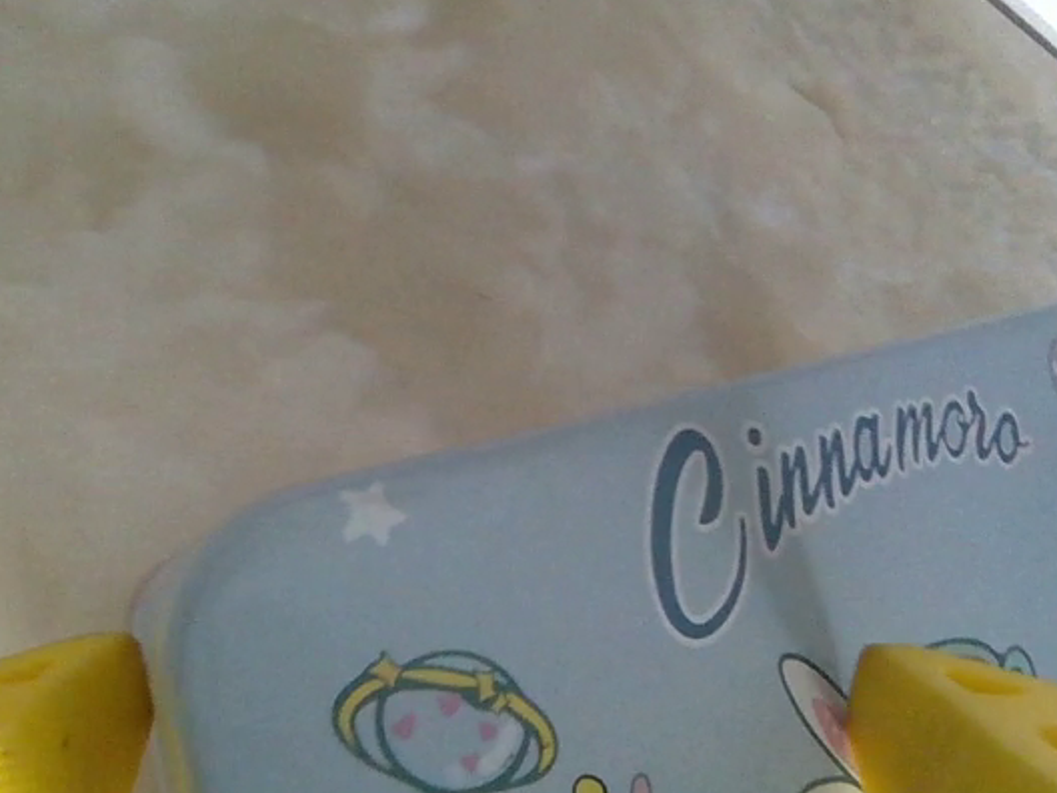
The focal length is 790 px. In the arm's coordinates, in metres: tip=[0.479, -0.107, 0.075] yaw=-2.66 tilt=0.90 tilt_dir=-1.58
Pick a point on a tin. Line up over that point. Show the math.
Tin: at (707, 567)
Spot straight below the gripper: (500, 680)
Offset right in the image ≈ 0.014 m
Offset up in the image ≈ 0.013 m
Image right, in the arm's axes = (cos(yaw), sin(yaw)) = (cos(-2.66), sin(-2.66)) = (-0.886, -0.463)
Image up, in the arm's axes = (-sin(yaw), cos(yaw)) = (0.463, -0.886)
Move = offset right × image right + offset up × image up = 0.014 × (-0.886, -0.463) + 0.013 × (0.463, -0.886) = (-0.006, -0.018) m
New position = tip + move = (0.479, -0.107) + (-0.006, -0.018) = (0.473, -0.125) m
Distance to move = √((-0.006)² + (-0.018)²) = 0.019 m
Lined up already (within 0.02 m)? 0.019 < 0.02, so yes
